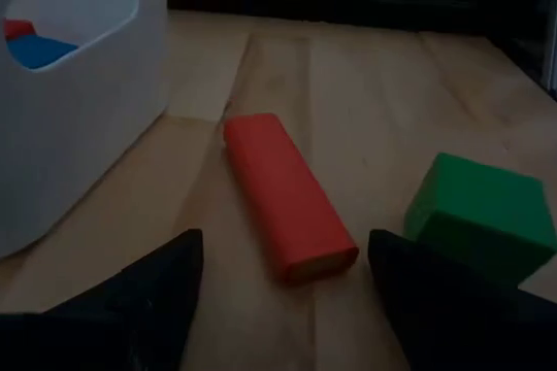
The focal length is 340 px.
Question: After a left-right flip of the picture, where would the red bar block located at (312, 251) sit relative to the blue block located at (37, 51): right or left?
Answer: left

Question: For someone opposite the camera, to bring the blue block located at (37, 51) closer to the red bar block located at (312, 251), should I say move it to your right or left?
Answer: left

